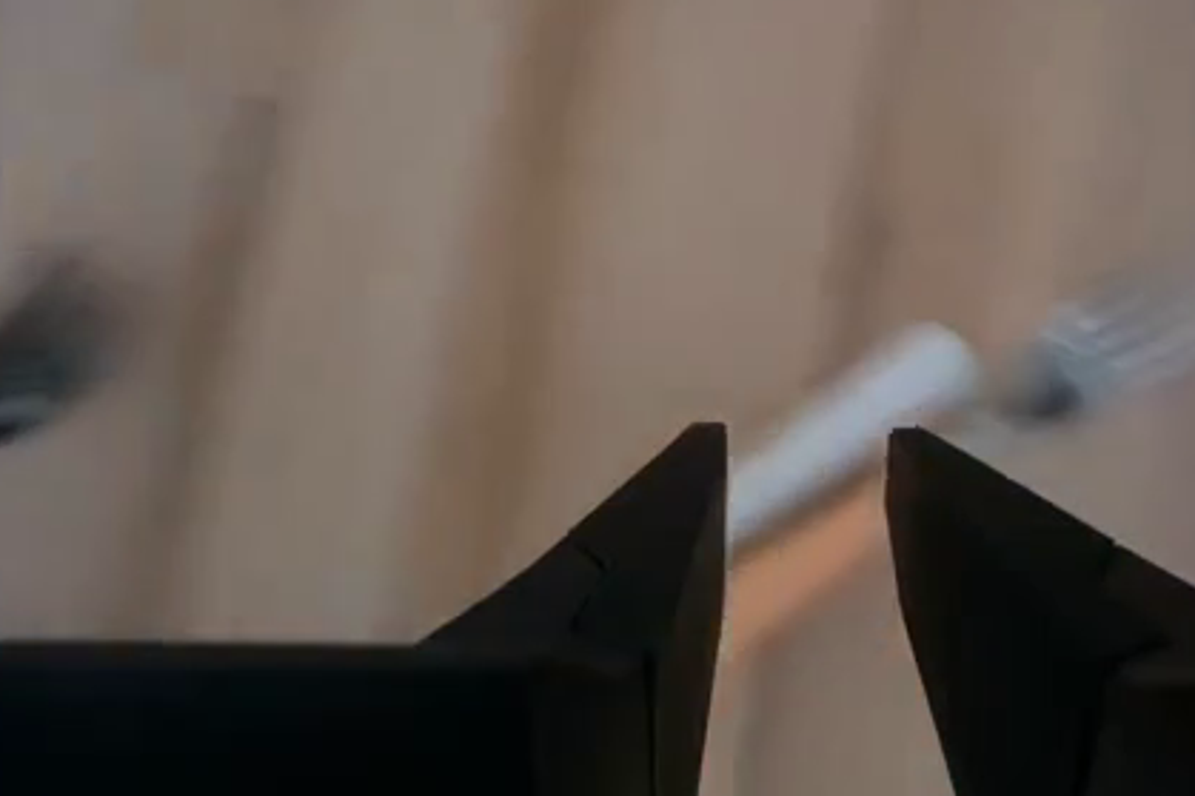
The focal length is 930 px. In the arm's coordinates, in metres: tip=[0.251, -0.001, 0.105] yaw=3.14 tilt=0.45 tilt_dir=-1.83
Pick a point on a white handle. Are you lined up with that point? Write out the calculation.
White handle: pixel (862, 406)
Where the gripper would land: (726, 437)
Offset right in the picture ≈ 0.033 m
Offset up in the picture ≈ 0.007 m
Picture right, in the arm's axes = (cos(yaw), sin(yaw)) = (cos(3.14), sin(3.14)) = (-1.000, 0.002)
Picture up, in the arm's axes = (-sin(yaw), cos(yaw)) = (-0.002, -1.000)
Move = offset right × picture right + offset up × picture up = 0.033 × (-1.000, 0.002) + 0.007 × (-0.002, -1.000) = (-0.033, -0.007) m
Goal = tip + move = (0.251, -0.001) + (-0.033, -0.007) = (0.218, -0.008) m
Distance to move = √((-0.033)² + (-0.007)²) = 0.034 m
Lined up (within 0.02 m)? 0.034 ≥ 0.02, so no
